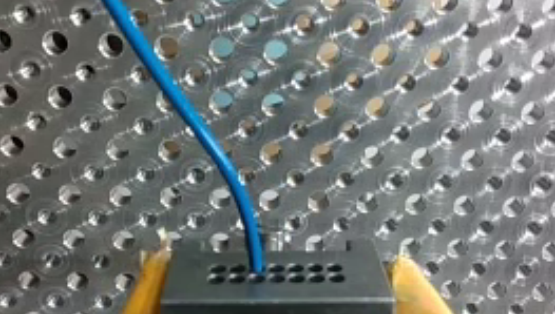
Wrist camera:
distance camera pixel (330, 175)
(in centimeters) The depth is 25.5 centimeters.
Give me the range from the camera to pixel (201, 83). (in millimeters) 240 millimeters from the camera.
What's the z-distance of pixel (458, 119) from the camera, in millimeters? The camera is 249 millimeters from pixel (458, 119).
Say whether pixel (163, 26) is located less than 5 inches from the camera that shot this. No.
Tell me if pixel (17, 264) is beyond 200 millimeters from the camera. Yes.
